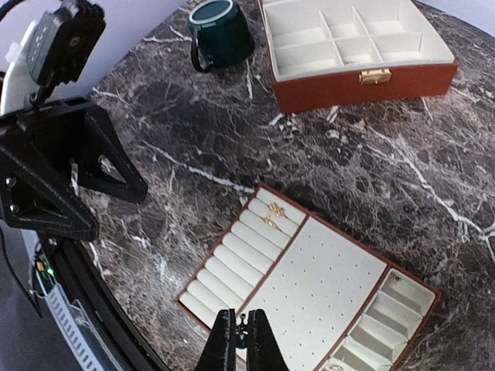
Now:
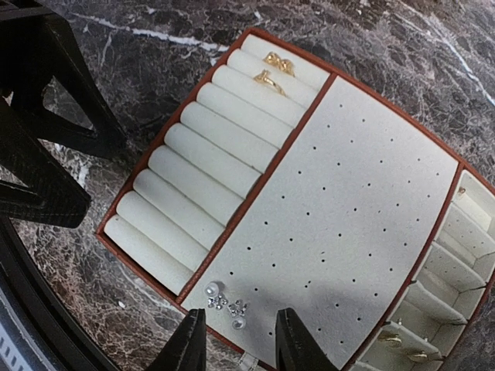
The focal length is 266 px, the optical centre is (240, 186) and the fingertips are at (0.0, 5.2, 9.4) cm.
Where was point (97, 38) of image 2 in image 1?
[164, 169]
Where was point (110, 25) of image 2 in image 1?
[172, 159]
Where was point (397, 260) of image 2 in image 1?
[337, 323]
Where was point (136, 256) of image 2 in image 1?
[197, 314]
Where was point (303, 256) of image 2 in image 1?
[282, 318]
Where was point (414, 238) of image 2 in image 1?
[348, 311]
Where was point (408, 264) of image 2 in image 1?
[343, 326]
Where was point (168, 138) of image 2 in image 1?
[216, 252]
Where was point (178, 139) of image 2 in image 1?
[221, 253]
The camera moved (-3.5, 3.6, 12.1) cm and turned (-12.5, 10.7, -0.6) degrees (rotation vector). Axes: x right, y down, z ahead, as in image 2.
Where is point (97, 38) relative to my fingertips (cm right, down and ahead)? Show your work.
In image 1: (164, 169)
Lens distortion: too large to triangulate
Depth by eye ≈ 18.9 cm
Right of the camera ≈ -12.8 cm
Down from the camera ≈ -13.3 cm
Offset = (right, down, depth) - fingertips = (-12.8, -13.3, 18.9) - (0.0, 5.2, 9.4) = (-12.8, -18.5, 9.5) cm
Between the fingers? no
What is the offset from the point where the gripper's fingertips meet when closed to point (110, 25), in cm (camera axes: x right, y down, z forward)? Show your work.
In image 1: (172, 159)
Lens distortion: too large to triangulate
Depth by eye ≈ 19.0 cm
Right of the camera ≈ -11.8 cm
Down from the camera ≈ -14.6 cm
Offset = (right, down, depth) - fingertips = (-11.8, -14.6, 19.0) - (0.0, 5.2, 9.4) = (-11.8, -19.8, 9.6) cm
Between the fingers? no
